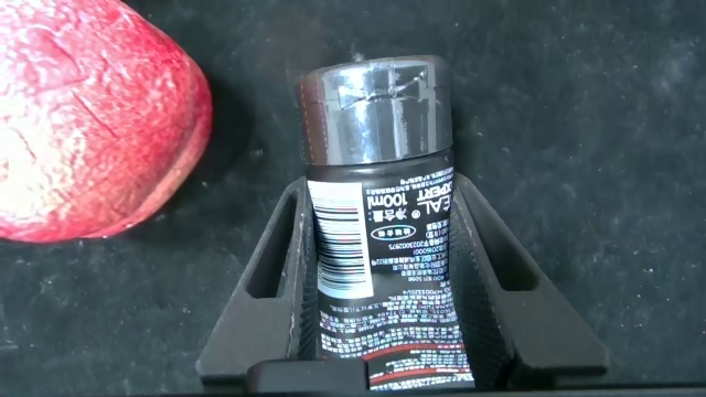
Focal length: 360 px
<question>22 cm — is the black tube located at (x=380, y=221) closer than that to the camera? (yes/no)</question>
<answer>yes</answer>
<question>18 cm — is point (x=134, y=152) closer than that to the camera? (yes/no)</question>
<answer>yes</answer>
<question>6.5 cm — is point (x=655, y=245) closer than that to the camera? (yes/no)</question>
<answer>no</answer>
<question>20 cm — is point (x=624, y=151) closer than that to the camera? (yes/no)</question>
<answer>yes</answer>
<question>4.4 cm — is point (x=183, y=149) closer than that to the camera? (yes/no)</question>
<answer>no</answer>
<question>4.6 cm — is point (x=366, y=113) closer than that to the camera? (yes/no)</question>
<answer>no</answer>
